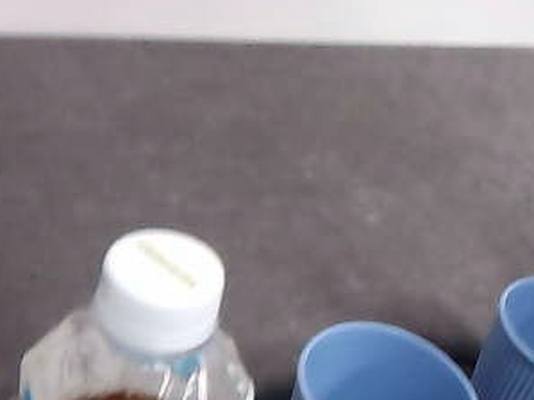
[request] Does the white cap at pixel column 156, row 299 span less than 1.7 inches in width? (Y/N)
[reply] Y
[request] Keeping the camera still, which direction would the white cap at pixel column 156, row 299 have to move to be centred left-to-right in the image? Answer left or right.
[reply] Right
